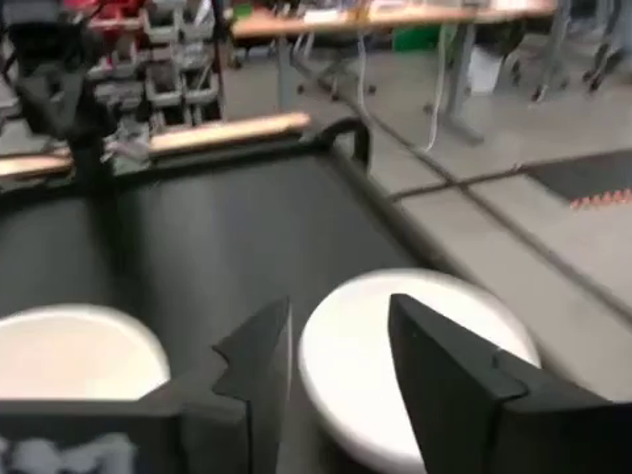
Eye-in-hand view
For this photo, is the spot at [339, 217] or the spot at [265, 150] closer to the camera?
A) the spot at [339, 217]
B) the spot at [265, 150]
A

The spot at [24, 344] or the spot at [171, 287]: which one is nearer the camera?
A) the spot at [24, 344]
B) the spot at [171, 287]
A

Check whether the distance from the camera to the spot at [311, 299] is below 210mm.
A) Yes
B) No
B

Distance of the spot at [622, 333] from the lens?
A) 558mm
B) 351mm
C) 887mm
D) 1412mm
D

